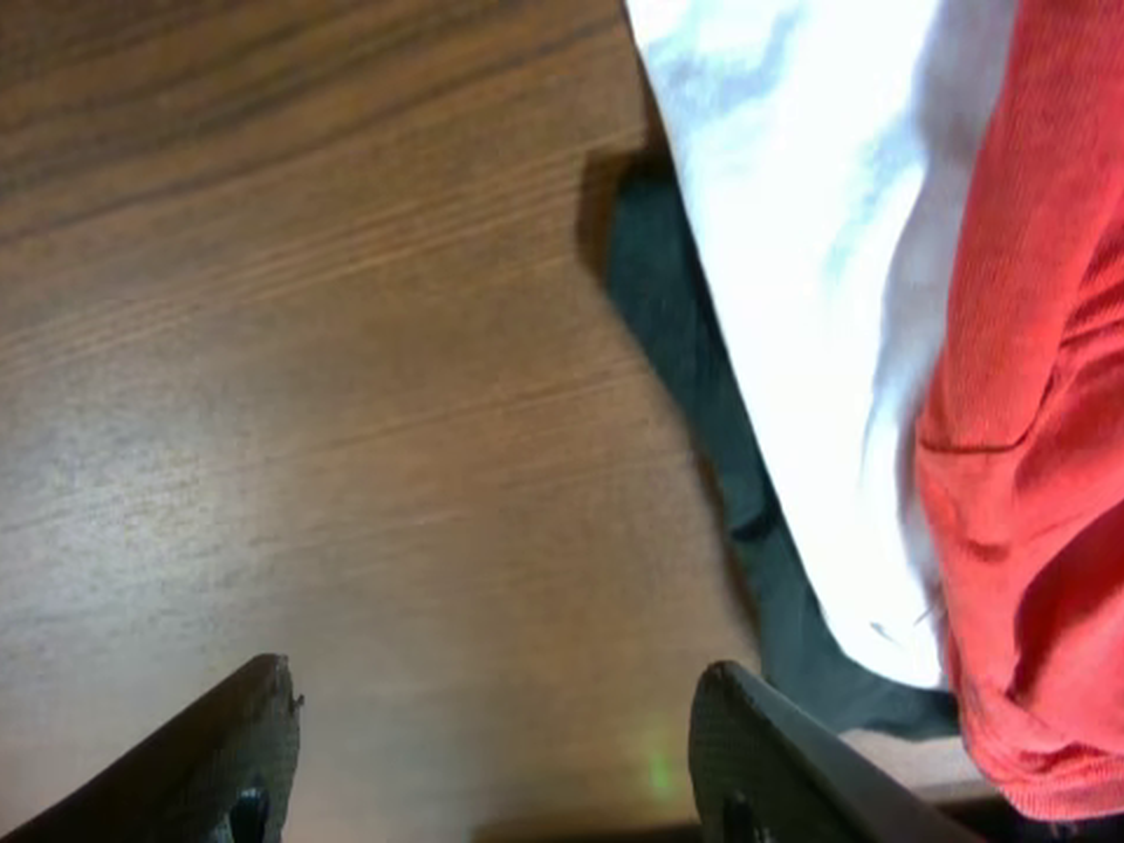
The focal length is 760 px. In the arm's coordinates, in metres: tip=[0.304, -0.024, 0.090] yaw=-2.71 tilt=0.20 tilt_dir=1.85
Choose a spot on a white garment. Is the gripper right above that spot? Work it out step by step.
White garment: pixel (823, 94)
Where the gripper would land: (508, 315)
Offset right in the picture ≈ 0.058 m
Offset up in the picture ≈ 0.050 m
Picture right, in the arm's axes = (cos(yaw), sin(yaw)) = (cos(-2.71), sin(-2.71)) = (-0.908, -0.418)
Picture up, in the arm's axes = (-sin(yaw), cos(yaw)) = (0.418, -0.908)
Move = offset right × picture right + offset up × picture up = 0.058 × (-0.908, -0.418) + 0.050 × (0.418, -0.908) = (-0.032, -0.070) m
Goal = tip + move = (0.304, -0.024) + (-0.032, -0.070) = (0.272, -0.094) m
Distance to move = √((-0.032)² + (-0.070)²) = 0.077 m
Lined up (within 0.02 m)? 0.077 ≥ 0.02, so no
